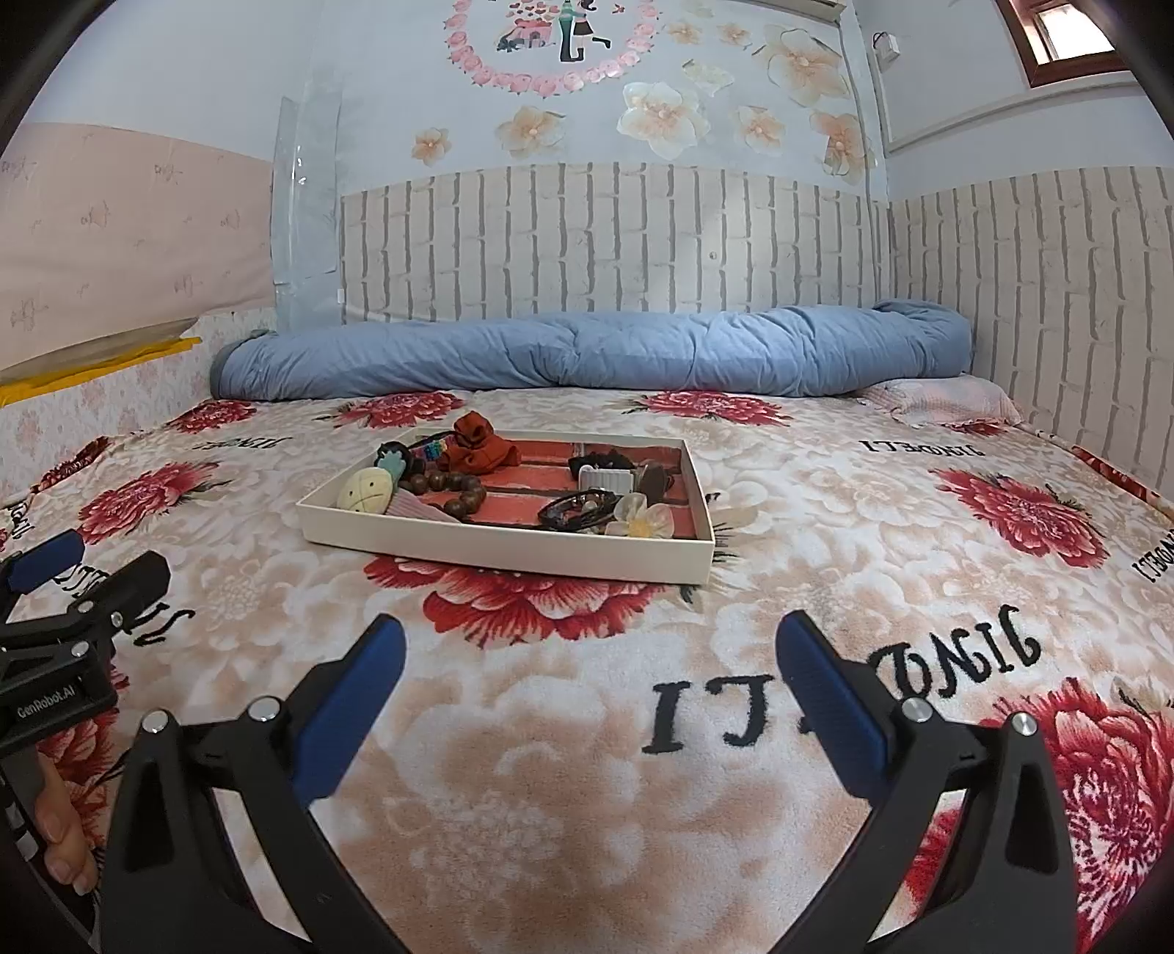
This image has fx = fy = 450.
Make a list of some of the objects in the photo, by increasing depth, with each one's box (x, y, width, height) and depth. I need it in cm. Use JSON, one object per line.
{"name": "white shallow tray", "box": [296, 431, 419, 155], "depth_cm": 29.7}
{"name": "translucent flower hair clip", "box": [605, 492, 69, 47], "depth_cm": 33.5}
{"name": "cream round plush toy", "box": [337, 467, 58, 47], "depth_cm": 33.6}
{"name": "black hair tie", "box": [538, 489, 83, 44], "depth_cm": 37.1}
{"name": "brown bead bracelet", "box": [404, 470, 83, 50], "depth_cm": 39.3}
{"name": "orange fabric scrunchie", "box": [437, 412, 83, 63], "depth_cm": 48.7}
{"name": "pink pillow", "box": [853, 374, 170, 52], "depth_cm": 74.5}
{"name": "blue rolled quilt", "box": [211, 300, 760, 101], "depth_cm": 86.1}

